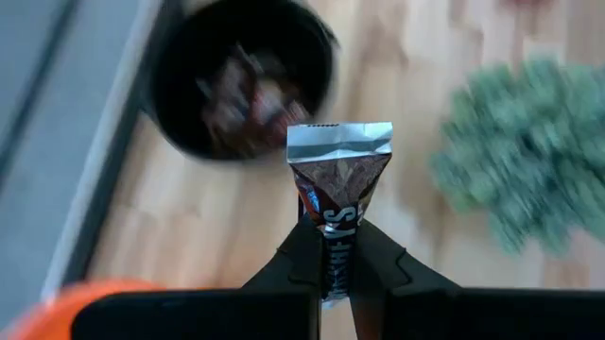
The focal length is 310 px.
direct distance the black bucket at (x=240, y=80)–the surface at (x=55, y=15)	165.4 cm
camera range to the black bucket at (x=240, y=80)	27.8 cm
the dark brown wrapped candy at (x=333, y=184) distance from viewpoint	7.9 cm
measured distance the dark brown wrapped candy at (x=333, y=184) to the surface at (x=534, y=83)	21.5 cm
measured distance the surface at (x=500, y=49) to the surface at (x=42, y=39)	178.4 cm
